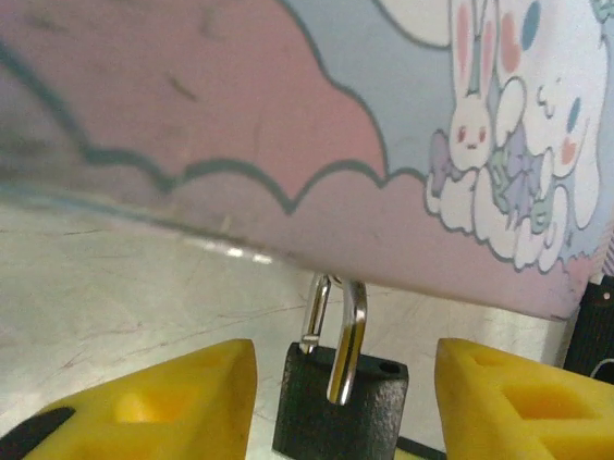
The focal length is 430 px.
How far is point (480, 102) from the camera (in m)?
0.06
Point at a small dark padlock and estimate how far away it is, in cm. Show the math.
Location: (342, 395)
Endpoints: (285, 363), (407, 383)
Span in the image = √((407 − 285)² + (383 − 363)²) = 124 px
True span ≈ 3.0 cm
Distance = focal length × true span ÷ span in the image = 430 × 3.0 ÷ 124 = 10.4 cm
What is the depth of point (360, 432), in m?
0.10
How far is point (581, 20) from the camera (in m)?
0.08
